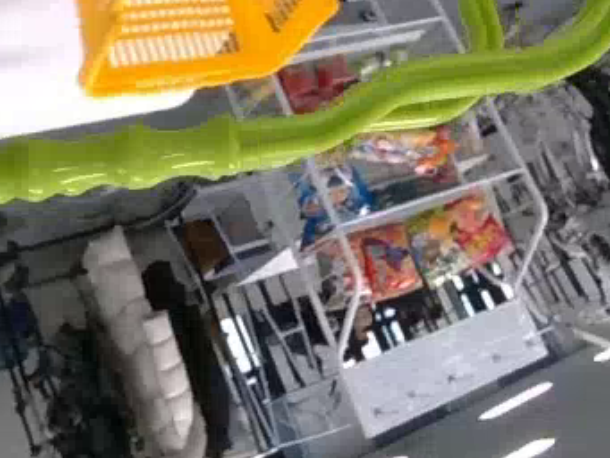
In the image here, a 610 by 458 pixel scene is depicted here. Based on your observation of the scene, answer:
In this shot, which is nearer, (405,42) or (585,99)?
(405,42)

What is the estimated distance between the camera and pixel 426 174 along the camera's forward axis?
7.747ft

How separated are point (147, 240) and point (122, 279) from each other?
2.663ft

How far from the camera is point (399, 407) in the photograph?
2042mm

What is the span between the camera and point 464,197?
7.543 feet

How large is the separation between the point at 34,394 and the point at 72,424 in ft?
2.579

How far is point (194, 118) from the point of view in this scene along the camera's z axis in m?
3.288

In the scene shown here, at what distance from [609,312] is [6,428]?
3858 millimetres

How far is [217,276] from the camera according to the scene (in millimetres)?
4284

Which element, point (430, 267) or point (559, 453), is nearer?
point (430, 267)

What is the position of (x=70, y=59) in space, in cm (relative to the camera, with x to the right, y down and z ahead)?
(-34.9, -25.3, 100.3)

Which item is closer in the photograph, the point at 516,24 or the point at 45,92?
the point at 45,92

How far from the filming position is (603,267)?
3712mm

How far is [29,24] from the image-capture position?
0.869 meters

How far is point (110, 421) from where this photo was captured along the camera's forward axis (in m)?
3.388

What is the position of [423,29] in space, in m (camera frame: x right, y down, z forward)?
(0.376, -0.647, 2.318)

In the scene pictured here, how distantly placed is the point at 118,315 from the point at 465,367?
198.5 cm
